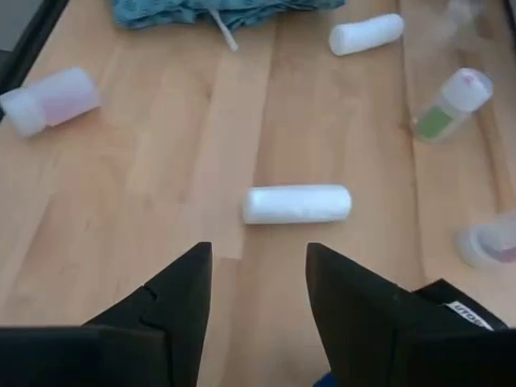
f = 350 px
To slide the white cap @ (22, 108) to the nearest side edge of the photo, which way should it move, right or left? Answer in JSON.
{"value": "left"}
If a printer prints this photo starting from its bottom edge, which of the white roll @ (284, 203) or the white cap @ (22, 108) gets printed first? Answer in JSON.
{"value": "the white roll"}
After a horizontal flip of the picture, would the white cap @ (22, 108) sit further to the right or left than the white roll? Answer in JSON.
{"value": "right"}
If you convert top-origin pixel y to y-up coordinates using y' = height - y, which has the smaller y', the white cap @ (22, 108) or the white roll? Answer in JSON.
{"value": "the white roll"}
